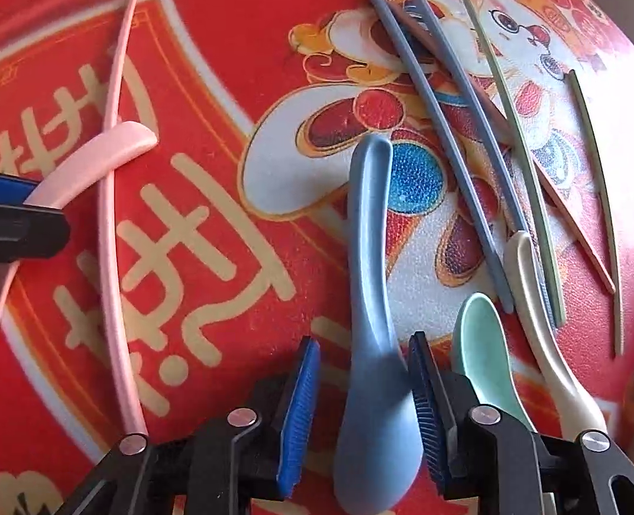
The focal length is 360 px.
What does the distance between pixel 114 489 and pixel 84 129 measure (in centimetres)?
14.1

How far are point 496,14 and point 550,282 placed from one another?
21.7 cm

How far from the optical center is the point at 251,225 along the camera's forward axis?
0.136m

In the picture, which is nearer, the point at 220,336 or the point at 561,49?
the point at 220,336

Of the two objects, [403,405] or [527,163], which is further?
[527,163]

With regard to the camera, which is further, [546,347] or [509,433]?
[546,347]

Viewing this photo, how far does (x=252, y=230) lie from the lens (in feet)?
0.445

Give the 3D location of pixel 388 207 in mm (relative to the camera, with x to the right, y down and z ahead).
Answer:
(30, -21, 149)

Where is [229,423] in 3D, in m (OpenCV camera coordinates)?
(-0.021, 0.038, 0.076)

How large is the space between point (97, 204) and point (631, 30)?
133.8 cm

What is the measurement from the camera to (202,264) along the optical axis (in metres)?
0.129

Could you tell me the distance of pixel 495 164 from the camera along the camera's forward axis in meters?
0.163

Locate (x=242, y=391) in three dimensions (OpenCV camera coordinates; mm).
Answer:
(-27, 47, 121)

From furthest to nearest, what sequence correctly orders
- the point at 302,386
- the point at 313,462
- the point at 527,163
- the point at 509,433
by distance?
1. the point at 527,163
2. the point at 313,462
3. the point at 302,386
4. the point at 509,433

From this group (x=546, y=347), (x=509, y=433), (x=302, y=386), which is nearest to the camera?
(x=509, y=433)

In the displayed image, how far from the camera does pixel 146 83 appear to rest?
0.466 ft

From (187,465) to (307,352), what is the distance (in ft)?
0.170

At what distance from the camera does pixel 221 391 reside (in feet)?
0.391

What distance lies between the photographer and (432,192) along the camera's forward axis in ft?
0.512

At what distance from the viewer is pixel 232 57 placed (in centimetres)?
15.4

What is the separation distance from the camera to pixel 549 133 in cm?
18.8

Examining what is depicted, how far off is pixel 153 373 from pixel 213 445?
58 mm

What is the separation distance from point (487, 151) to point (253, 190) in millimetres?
117
